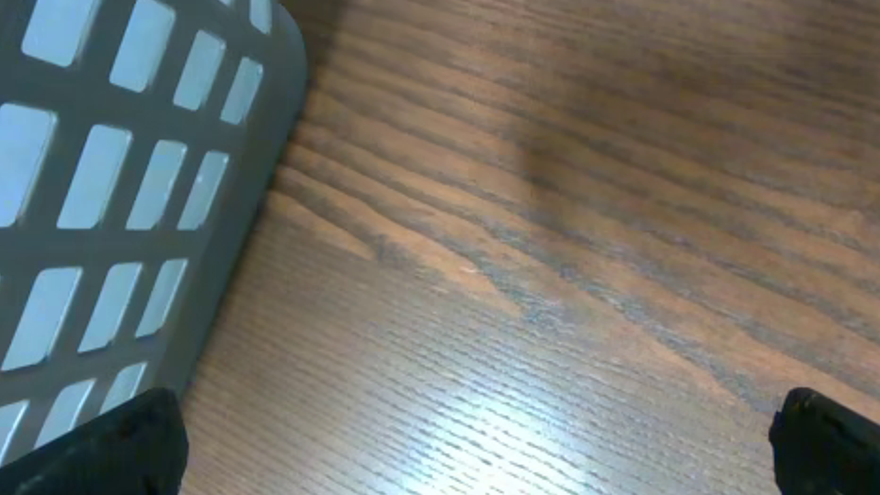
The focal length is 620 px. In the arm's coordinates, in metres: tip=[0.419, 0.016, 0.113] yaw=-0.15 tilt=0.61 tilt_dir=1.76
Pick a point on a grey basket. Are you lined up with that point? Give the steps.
Grey basket: pixel (84, 50)
Spot straight below the gripper: (548, 348)
Offset right in the picture ≈ -0.085 m
Offset up in the picture ≈ 0.070 m
Picture right, in the arm's axes = (cos(yaw), sin(yaw)) = (cos(-0.15), sin(-0.15)) = (0.989, -0.149)
Picture up, in the arm's axes = (-sin(yaw), cos(yaw)) = (0.149, 0.989)
Move = offset right * picture right + offset up * picture up = -0.085 * (0.989, -0.149) + 0.070 * (0.149, 0.989) = (-0.074, 0.082) m
New position = tip + move = (0.419, 0.016) + (-0.074, 0.082) = (0.345, 0.098) m
Distance to move = sqrt((-0.074)^2 + 0.082^2) = 0.110 m
Lined up (within 0.02 m)? 0.110 >= 0.02, so no
